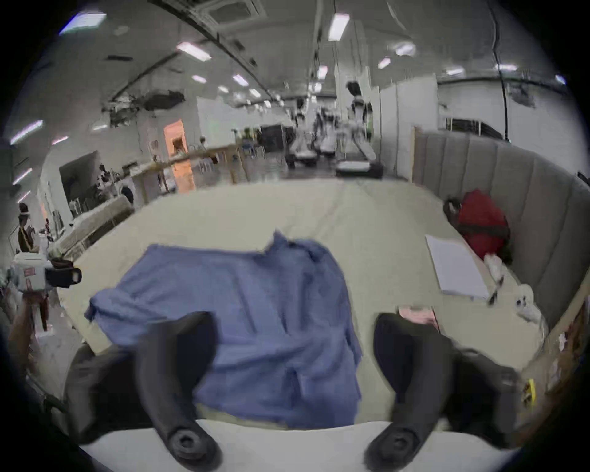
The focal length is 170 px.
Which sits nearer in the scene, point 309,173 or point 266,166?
point 309,173

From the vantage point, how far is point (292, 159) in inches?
138.75

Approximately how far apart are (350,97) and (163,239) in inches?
238.62

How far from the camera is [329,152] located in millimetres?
4349

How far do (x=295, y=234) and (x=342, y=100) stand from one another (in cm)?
586.5

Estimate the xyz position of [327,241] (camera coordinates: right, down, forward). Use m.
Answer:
(0.085, 0.014, 0.459)

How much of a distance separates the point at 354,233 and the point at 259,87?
28.006 ft

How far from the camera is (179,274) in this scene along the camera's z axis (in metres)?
0.367

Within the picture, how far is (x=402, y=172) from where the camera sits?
102.42 inches

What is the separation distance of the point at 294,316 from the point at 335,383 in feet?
0.404

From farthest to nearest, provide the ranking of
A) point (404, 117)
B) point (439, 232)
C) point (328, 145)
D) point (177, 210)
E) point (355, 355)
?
1. point (328, 145)
2. point (404, 117)
3. point (177, 210)
4. point (439, 232)
5. point (355, 355)

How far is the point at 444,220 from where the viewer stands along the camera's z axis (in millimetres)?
502

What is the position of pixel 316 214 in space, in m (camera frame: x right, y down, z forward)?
(0.073, -0.077, 0.606)

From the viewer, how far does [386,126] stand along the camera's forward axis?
277.8 cm

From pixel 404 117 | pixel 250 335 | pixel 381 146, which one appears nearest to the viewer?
pixel 250 335

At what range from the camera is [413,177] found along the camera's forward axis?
3.000ft

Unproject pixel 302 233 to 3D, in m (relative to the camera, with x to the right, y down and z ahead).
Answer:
(0.022, -0.008, 0.502)

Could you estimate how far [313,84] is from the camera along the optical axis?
5.664 meters

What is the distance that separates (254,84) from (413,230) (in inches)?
341.96

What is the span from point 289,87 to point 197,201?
8.003 m

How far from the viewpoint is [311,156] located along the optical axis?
11.453 ft

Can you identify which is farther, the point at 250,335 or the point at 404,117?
the point at 404,117
